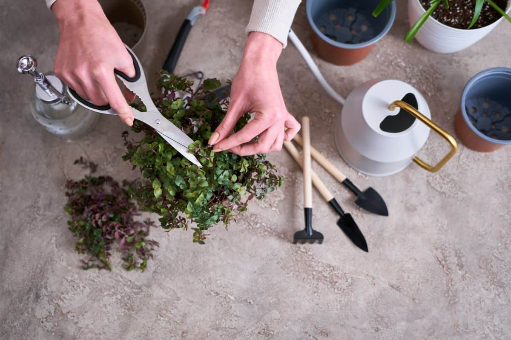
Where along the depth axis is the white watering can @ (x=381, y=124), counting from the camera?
90.0 cm
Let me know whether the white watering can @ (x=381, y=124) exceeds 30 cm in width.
no
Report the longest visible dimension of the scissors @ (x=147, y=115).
19.1 cm
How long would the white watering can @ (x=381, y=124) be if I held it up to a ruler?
30.3 cm
